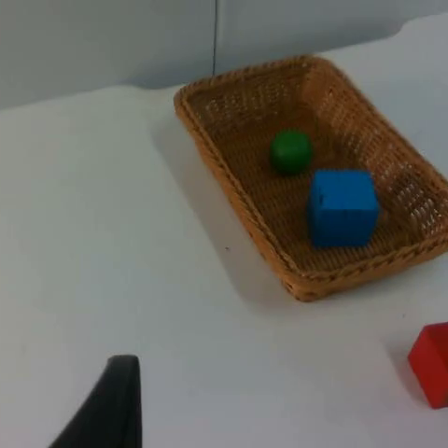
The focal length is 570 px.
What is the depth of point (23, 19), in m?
0.656
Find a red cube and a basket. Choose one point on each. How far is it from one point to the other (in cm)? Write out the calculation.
Red cube: pixel (434, 363), depth ≈ 43.1 cm
Basket: pixel (225, 172), depth ≈ 53.8 cm
Offset in the image plane ≈ 21.0 cm
Depth offset = 53.8 - 43.1 = 10.7 cm
Straight-line distance = √(offset in the image plane² + depth offset²) = √(21.0² + 10.7²) = 23.6 cm
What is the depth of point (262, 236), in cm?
48.4
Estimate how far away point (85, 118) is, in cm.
71.0
